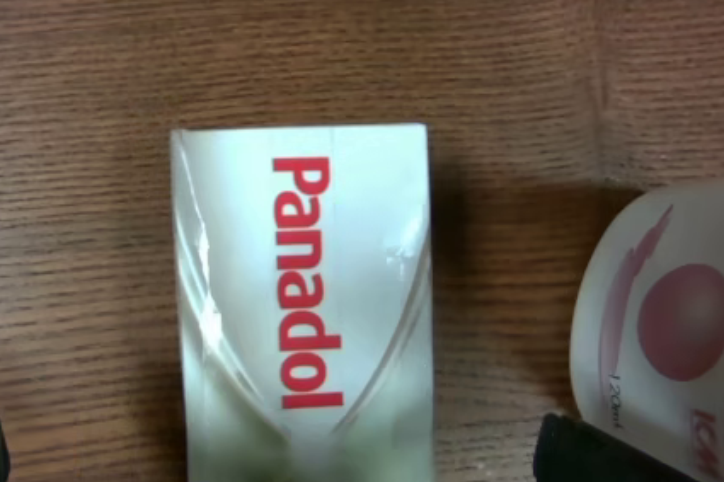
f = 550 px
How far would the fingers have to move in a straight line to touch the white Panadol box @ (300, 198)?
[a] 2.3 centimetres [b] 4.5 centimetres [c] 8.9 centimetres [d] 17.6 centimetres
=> b
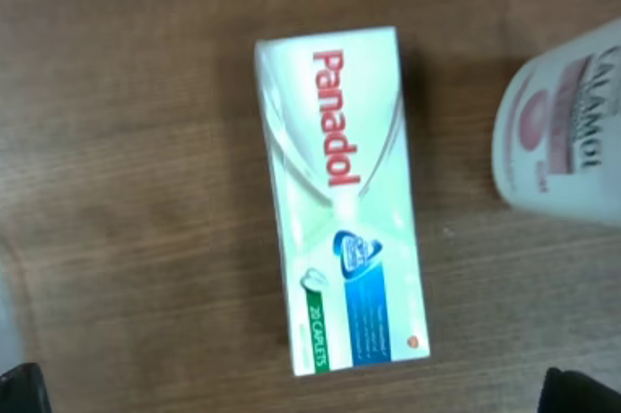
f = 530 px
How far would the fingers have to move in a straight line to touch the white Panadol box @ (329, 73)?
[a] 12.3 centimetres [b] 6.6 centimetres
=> a
